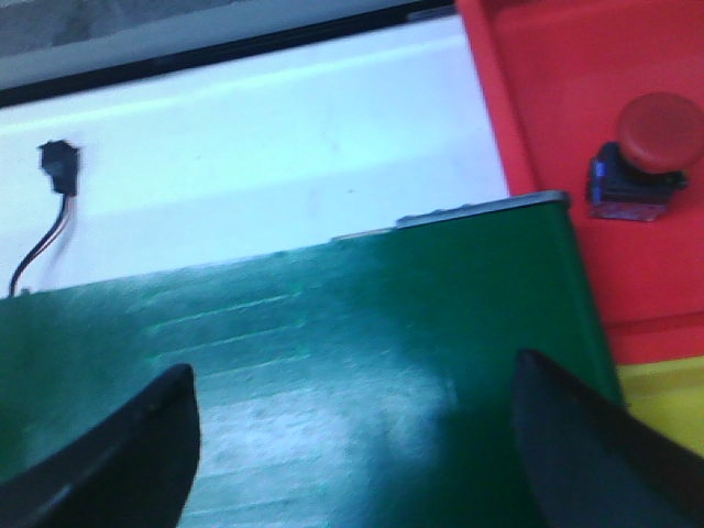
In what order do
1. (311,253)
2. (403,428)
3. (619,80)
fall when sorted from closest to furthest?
1. (403,428)
2. (311,253)
3. (619,80)

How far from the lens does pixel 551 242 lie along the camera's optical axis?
229 millimetres

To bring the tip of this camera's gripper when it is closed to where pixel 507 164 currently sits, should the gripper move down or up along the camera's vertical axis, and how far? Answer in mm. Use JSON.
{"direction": "up", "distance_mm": 80}

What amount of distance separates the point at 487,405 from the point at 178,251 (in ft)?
0.713

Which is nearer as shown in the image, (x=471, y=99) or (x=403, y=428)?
(x=403, y=428)

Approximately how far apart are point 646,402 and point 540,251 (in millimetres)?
97

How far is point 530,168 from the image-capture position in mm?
295

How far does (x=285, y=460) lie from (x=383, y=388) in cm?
5.0

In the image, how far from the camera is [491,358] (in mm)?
221

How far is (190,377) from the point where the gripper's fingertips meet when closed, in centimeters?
3.6

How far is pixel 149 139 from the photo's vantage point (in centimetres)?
37.3

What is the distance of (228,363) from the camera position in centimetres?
24.1

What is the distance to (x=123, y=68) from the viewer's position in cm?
39.2

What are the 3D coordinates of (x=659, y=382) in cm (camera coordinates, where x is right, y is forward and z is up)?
(13.9, 24.8, -5.9)

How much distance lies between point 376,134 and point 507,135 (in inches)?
3.30

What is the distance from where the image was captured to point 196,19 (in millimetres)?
348

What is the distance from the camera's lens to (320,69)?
365 millimetres

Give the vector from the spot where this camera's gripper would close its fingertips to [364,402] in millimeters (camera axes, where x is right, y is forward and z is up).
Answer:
(3, 108, -30)

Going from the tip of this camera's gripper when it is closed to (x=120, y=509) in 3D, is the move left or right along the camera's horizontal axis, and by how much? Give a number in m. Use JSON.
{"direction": "left", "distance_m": 0.035}

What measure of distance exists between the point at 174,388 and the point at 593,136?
11.32 inches

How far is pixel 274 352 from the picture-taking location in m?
0.238

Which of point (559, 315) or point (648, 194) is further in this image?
point (648, 194)

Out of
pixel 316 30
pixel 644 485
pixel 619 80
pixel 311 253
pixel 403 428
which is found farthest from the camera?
pixel 316 30

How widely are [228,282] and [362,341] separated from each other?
70mm

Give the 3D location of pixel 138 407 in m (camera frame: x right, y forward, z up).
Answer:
(-0.037, 0.093, -0.027)

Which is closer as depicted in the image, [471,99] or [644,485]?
[644,485]

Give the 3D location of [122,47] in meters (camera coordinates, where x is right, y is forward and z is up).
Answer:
(-0.159, 0.370, 0.139)
